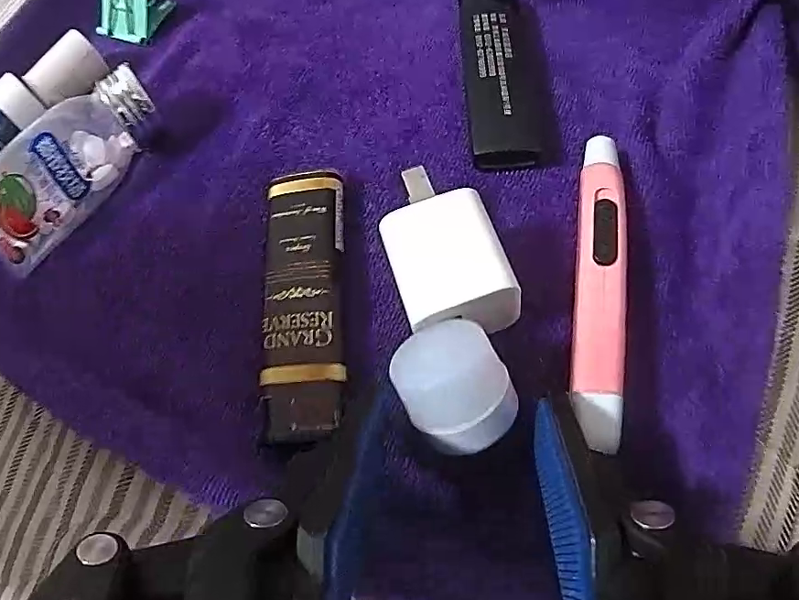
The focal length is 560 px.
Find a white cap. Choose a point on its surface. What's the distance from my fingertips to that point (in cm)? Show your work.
Where the fingertips would meet: pixel (463, 420), depth ~ 12.9 cm
White cap: pixel (453, 387), depth ~ 11.3 cm
Ahead = object depth - fingertip depth = 11.3 - 12.9 = -1.6 cm
Right of the fingertips ~ -0.2 cm
Down from the fingertips ~ -1.2 cm
Total distance = sqrt(ahead**2 + right**2 + down**2) = sqrt((-1.6)**2 + (-0.2)**2 + (-1.2)**2) = 2.0 cm
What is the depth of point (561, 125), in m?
0.170
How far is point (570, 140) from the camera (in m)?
0.168
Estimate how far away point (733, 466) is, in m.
0.096
